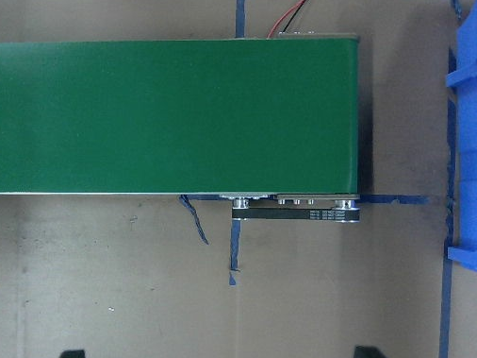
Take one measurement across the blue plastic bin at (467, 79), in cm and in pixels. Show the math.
Actual span ≈ 25.6 cm
Opposite edges: (465, 20), (465, 266)
Apparent span = 266 - 20 = 246 px
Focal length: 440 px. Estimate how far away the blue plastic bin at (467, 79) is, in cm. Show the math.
Depth = focal length * actual span / apparent span = 440 * 25.6 / 246 = 45.8 cm
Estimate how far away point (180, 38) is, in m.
0.499
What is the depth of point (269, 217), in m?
0.442
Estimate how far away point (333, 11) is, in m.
0.490
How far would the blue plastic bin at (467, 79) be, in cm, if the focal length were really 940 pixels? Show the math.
Depth = focal length * actual span / apparent span = 940 * 25.6 / 246 = 97.8 cm
